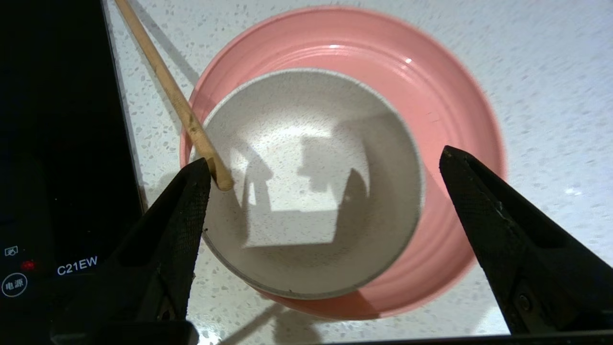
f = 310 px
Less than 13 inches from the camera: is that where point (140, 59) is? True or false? true
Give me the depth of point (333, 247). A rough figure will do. 7 inches
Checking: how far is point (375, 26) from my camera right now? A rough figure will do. 8 inches
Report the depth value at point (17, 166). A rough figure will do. 8 inches
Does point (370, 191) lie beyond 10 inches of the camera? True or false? false
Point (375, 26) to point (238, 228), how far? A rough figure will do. 6 inches
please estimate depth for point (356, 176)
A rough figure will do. 8 inches
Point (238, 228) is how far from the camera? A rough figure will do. 7 inches
